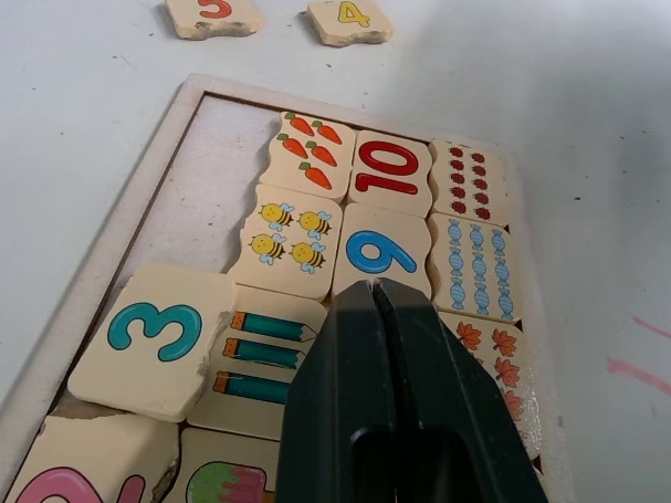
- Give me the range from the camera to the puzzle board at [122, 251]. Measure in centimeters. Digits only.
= 11.5
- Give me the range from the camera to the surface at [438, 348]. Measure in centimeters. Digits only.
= 7.1
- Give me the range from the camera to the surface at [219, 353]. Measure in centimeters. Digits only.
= 10.4
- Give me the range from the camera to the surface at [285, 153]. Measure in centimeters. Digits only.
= 14.3
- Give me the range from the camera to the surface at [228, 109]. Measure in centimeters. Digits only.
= 15.3
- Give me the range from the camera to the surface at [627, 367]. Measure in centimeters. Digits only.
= 12.6
